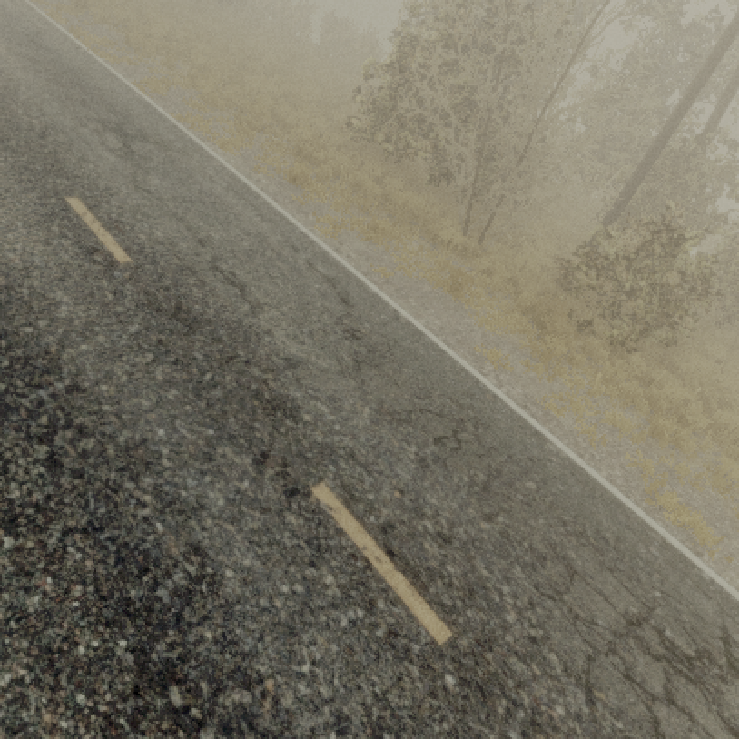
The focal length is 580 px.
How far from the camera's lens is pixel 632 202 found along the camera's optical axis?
549 inches

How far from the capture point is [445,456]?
265 inches

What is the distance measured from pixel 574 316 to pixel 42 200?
355 inches

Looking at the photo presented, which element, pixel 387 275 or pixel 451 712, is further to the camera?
pixel 387 275

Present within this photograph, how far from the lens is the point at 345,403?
22.4ft

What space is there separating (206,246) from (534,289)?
21.9ft

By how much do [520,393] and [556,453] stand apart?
1378 millimetres

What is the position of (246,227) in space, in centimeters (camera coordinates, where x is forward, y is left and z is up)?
(952, 204, 238)

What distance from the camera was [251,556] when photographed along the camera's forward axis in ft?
16.1

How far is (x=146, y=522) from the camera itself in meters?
4.85

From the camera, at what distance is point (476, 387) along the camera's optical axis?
27.0 ft

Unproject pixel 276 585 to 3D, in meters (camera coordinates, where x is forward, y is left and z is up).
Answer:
(4.80, 0.74, -1.72)

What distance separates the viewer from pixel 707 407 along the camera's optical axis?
1101 cm

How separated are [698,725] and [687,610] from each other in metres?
1.29

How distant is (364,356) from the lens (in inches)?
305

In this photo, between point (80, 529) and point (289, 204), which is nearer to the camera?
point (80, 529)

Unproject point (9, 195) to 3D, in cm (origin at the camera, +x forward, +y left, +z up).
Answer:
(782, 491, 240)

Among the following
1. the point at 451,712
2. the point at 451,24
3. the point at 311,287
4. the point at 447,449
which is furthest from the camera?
the point at 451,24

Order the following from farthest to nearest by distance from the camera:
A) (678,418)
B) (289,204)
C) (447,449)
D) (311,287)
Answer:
(289,204) → (678,418) → (311,287) → (447,449)

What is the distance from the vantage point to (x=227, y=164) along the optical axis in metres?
11.6

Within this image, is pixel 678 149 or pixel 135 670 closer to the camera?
pixel 135 670

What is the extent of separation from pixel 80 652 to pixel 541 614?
12.5 feet

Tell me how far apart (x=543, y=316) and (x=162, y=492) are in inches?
307
